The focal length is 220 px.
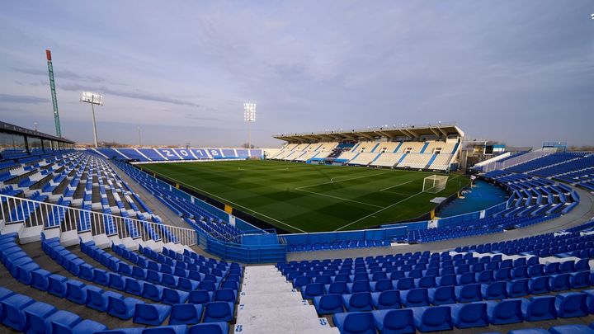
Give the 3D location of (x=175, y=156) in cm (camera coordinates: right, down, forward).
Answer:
(-3544, -312, 6512)

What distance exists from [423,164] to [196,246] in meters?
47.2

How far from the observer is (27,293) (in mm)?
4172

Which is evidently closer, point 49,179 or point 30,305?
point 30,305

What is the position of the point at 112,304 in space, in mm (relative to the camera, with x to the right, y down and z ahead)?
(-2972, 2221, 3604)

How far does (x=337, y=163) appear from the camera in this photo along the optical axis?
58.2m

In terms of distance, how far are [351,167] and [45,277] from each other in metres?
51.2

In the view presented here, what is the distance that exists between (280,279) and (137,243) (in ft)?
18.6

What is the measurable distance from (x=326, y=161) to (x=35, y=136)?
170ft

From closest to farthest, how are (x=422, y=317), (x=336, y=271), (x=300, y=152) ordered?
(x=422, y=317) → (x=336, y=271) → (x=300, y=152)

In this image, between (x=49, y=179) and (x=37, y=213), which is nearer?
(x=37, y=213)

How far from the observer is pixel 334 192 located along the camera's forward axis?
84.4 feet

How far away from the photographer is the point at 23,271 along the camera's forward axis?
171 inches

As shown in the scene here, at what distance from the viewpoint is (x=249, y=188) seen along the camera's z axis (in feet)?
90.8

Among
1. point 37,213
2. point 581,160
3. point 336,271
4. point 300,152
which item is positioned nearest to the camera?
point 336,271

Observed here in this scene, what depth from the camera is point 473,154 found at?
154ft

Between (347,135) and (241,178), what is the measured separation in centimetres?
4043

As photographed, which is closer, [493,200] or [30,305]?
[30,305]

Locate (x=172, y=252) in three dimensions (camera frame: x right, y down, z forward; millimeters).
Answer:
(-4308, 2958, 7707)

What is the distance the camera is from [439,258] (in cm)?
750

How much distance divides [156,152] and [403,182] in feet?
212

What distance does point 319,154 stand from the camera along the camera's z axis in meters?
66.6

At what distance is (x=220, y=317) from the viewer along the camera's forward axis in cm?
362
